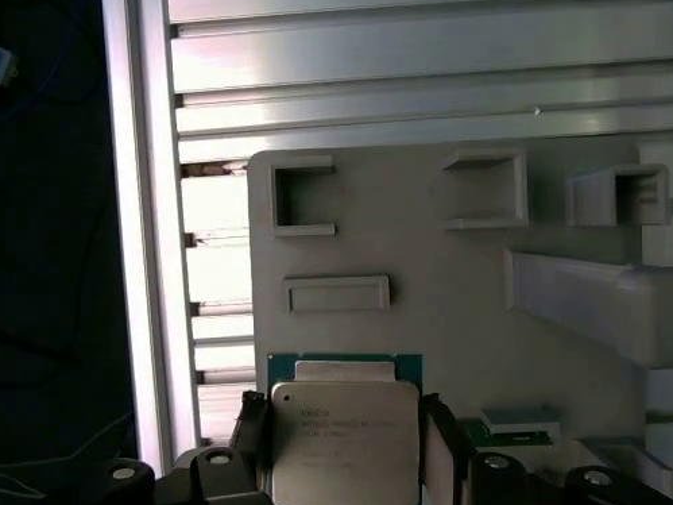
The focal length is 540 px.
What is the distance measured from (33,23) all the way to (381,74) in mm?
1125

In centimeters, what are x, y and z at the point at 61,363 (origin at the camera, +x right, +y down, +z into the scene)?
(-59.8, 24.2, 113.7)

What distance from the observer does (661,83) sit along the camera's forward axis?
0.991 ft

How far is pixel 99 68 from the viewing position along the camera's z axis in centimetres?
111.2

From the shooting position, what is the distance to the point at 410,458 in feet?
0.50

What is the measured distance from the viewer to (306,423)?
0.15m

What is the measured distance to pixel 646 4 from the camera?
29.9 centimetres

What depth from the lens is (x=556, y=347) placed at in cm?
30.3

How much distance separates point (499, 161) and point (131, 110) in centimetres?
20.3

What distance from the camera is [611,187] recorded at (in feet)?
0.85

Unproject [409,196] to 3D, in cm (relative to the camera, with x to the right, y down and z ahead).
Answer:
(4.0, -3.1, 29.6)

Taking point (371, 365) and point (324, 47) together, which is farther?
point (324, 47)

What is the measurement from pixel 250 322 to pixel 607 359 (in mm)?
202

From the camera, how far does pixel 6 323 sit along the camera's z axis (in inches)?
44.45

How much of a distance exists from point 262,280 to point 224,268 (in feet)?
0.08

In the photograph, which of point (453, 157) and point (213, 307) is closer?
point (453, 157)

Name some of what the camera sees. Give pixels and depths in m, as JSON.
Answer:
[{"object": "tall post", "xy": [615, 305], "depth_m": 0.177}, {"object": "cpu", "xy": [343, 438], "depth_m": 0.152}, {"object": "ribbed worktop", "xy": [426, 29], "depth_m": 0.298}, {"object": "grey fixture plate", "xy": [426, 284], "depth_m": 0.299}]

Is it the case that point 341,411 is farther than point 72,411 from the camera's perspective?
No
